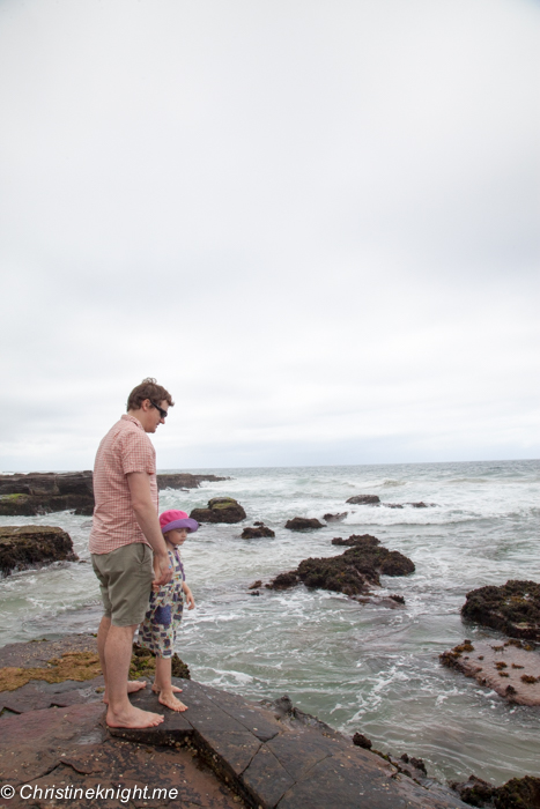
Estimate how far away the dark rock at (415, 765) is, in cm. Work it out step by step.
Edge pixels: (400, 756), (427, 772)
Actual size: about 24.8 cm
Apparent size = sqrt((427 - 400)^2 + (772 - 756)^2) = 31 px
Focal length: about 440 px
Distance = focal length * actual size / apparent size = 440 * 24.8 / 31 = 352.0 cm
